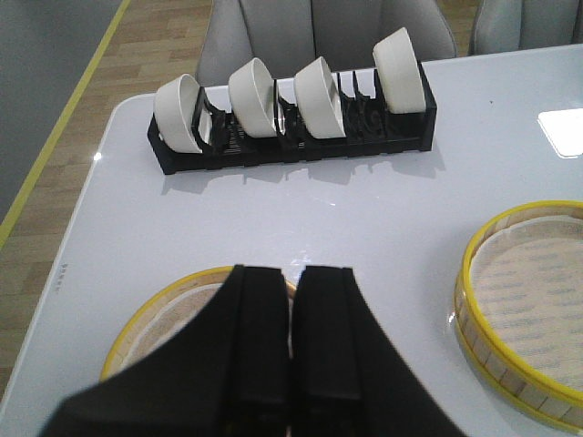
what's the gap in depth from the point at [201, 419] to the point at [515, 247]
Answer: 431 millimetres
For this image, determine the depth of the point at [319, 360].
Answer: 79 millimetres
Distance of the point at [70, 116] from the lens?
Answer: 2266 millimetres
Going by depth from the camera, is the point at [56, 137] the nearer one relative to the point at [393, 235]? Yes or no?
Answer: no
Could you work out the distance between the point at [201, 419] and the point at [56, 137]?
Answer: 2380 millimetres
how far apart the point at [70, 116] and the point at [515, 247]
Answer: 2282 millimetres
